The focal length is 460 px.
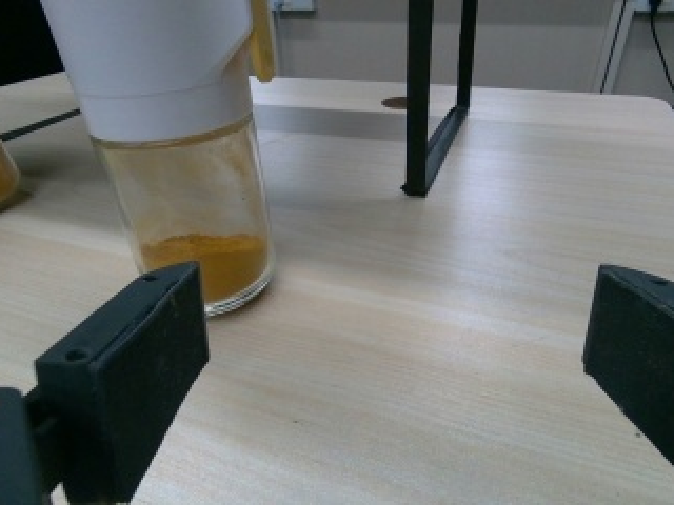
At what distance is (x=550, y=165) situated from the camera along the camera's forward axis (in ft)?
1.317

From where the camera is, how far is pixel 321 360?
0.726ft

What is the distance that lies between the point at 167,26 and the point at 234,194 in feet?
0.253

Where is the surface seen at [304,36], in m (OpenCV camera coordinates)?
(-0.117, -0.784, 1.663)

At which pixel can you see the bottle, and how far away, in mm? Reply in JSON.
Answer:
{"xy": [180, 158], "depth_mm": 203}

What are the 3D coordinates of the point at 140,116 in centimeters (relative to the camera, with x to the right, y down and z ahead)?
(-8.1, -5.6, 19.1)

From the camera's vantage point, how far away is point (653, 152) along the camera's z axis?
416 mm

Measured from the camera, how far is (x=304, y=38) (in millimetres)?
1669

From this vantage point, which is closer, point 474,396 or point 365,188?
point 474,396

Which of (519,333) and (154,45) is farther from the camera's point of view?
(519,333)

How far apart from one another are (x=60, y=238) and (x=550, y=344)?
326mm

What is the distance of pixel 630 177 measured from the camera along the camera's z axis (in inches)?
14.68

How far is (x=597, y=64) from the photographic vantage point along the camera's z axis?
4.244 ft

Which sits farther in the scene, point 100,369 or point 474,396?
point 474,396

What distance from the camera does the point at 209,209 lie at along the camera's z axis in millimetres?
219

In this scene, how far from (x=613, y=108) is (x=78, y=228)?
57.5 cm

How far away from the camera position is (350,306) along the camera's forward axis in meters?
0.254

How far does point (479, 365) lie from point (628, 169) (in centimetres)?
28.5
